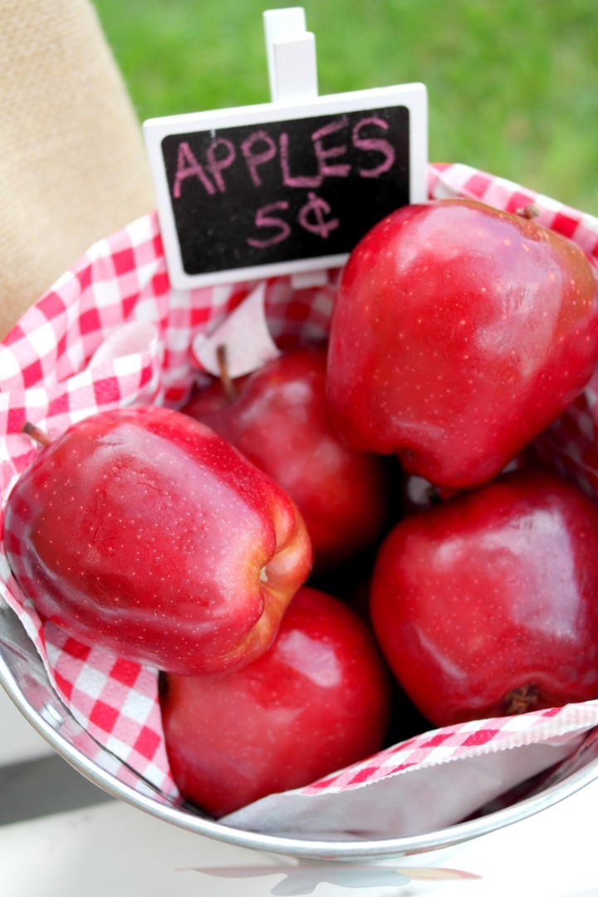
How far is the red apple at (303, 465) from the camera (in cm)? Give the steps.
Edge pixels: (213, 382), (357, 552)
Real size ≈ 7.1 cm
Size in pixels = √((357 − 213)² + (552 − 382)²) = 223 px
Focal length ≈ 1320 px
Distance = focal length × real size / size in pixels = 1320 × 7.1 / 223 = 42.0 cm
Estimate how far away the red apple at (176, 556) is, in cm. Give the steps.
Edge pixels: (19, 478), (283, 617)
Real size ≈ 8.4 cm
Size in pixels = √((283 − 19)² + (617 − 478)²) = 298 px
Distance = focal length × real size / size in pixels = 1320 × 8.4 / 298 = 37.2 cm
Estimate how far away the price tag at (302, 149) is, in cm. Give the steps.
Edge pixels: (143, 137), (427, 137)
Real size ≈ 9.1 cm
Size in pixels = 427 − 143 = 284 px
Distance = focal length × real size / size in pixels = 1320 × 9.1 / 284 = 42.3 cm
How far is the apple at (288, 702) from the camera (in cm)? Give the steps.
Edge pixels: (166, 750), (378, 652)
Real size ≈ 7.2 cm
Size in pixels = √((378 − 166)² + (750 − 652)²) = 234 px
Distance = focal length × real size / size in pixels = 1320 × 7.2 / 234 = 40.6 cm
